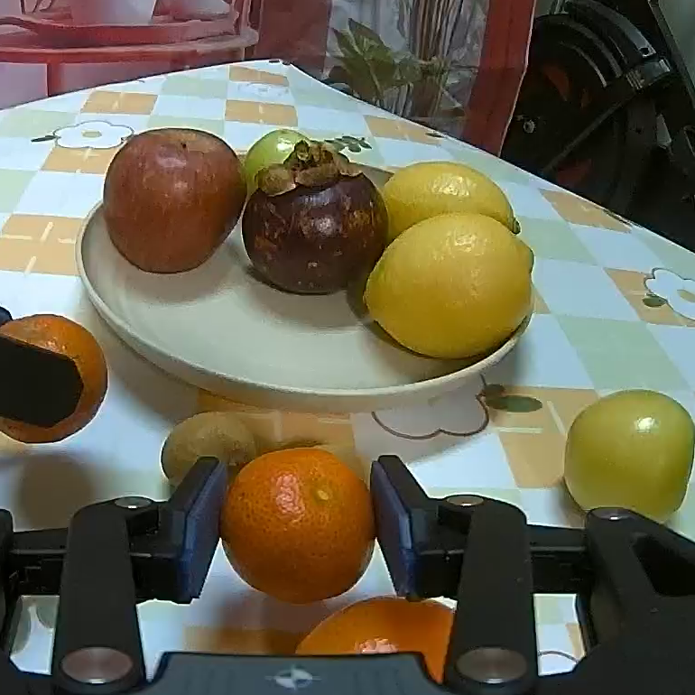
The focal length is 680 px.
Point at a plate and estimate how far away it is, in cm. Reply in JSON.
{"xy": [245, 340], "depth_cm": 25.8}
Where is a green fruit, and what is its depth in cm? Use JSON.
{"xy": [631, 446], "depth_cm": 18.1}
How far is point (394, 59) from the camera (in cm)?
101.3
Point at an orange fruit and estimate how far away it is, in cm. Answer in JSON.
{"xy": [295, 511], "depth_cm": 12.8}
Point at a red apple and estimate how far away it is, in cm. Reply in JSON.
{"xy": [174, 193], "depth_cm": 26.1}
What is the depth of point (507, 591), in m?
0.071
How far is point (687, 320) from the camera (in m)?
0.314
